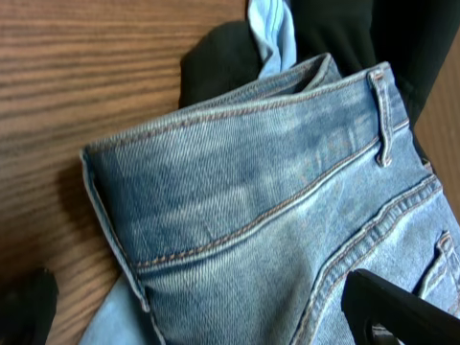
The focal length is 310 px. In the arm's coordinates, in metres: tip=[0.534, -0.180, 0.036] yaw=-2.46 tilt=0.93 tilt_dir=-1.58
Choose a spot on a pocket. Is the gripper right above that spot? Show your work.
Pocket: at (442, 290)
Where the gripper would land: (198, 285)
Gap right in the picture: about 0.140 m
Gap up in the picture: about -0.010 m
Picture right, in the arm's axes = (cos(yaw), sin(yaw)) = (cos(-2.46), sin(-2.46)) = (-0.777, -0.630)
Picture up, in the arm's axes = (-sin(yaw), cos(yaw)) = (0.630, -0.777)
Move = gap right * picture right + gap up * picture up = 0.140 * (-0.777, -0.630) + (-0.010) * (0.630, -0.777) = (-0.115, -0.080) m
Goal = tip + move = (0.534, -0.180) + (-0.115, -0.080) = (0.419, -0.260) m
Length of the move = sqrt((-0.115)^2 + (-0.080)^2) = 0.140 m
Lined up (within 0.02 m)? 0.140 >= 0.02, so no
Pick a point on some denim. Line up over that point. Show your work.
Denim: at (264, 192)
Where the gripper would land: (198, 285)
Gap right in the picture: about 0.016 m
Gap up in the picture: about 0.029 m
Picture right, in the arm's axes = (cos(yaw), sin(yaw)) = (cos(-2.46), sin(-2.46)) = (-0.777, -0.630)
Picture up, in the arm's axes = (-sin(yaw), cos(yaw)) = (0.630, -0.777)
Move = gap right * picture right + gap up * picture up = 0.016 * (-0.777, -0.630) + 0.029 * (0.630, -0.777) = (0.006, -0.033) m
Goal = tip + move = (0.534, -0.180) + (0.006, -0.033) = (0.540, -0.213) m
Length of the move = sqrt(0.006^2 + (-0.033)^2) = 0.034 m
Already lined up (within 0.02 m)? 0.034 >= 0.02, so no
